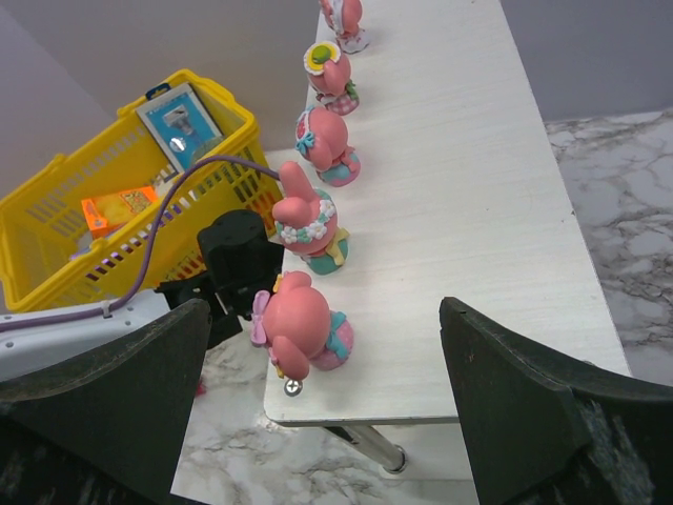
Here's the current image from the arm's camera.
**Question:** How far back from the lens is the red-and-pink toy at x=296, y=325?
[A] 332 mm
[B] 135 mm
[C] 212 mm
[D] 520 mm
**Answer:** [C]

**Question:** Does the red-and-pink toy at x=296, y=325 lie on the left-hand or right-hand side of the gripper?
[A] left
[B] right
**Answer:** [A]

